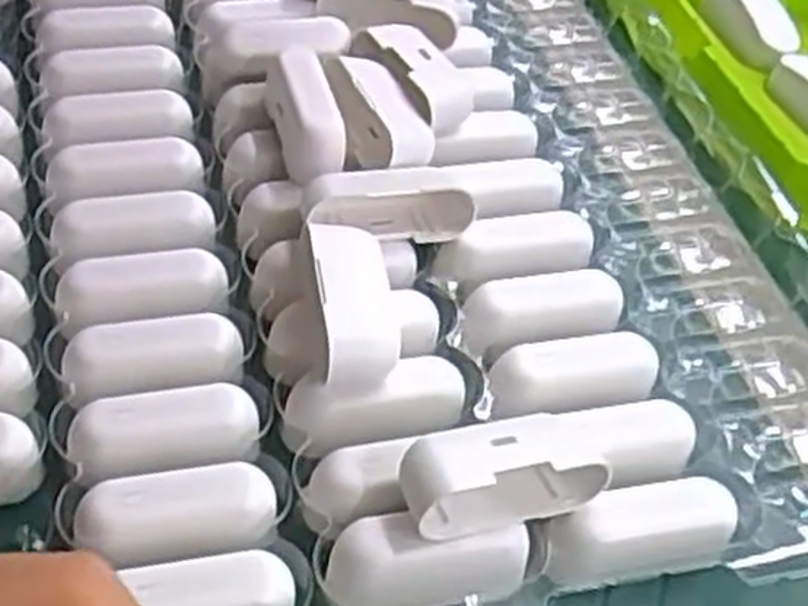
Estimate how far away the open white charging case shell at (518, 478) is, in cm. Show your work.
Endpoints: (403, 498), (602, 452)
True size ≈ 6.4 cm
Size in pixels = √((602 - 403)² + (498 - 452)²) = 204 px
Focal length ≈ 1050 px
Distance from the camera = focal length · true size / size in pixels = 1050 · 6.4 / 204 = 32.9 cm
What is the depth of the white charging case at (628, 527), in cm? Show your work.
Endpoints: (545, 550), (738, 515)
True size ≈ 6.4 cm
Size in pixels = √((738 - 545)² + (550 - 515)²) = 196 px
Distance from the camera = focal length · true size / size in pixels = 1050 · 6.4 / 196 = 34.3 cm
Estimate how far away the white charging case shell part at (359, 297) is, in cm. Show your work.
Endpoints: (345, 226), (364, 391)
True size ≈ 5.8 cm
Size in pixels = √((364 - 345)² + (391 - 226)²) = 166 px
Distance from the camera = focal length · true size / size in pixels = 1050 · 5.8 / 166 = 36.7 cm
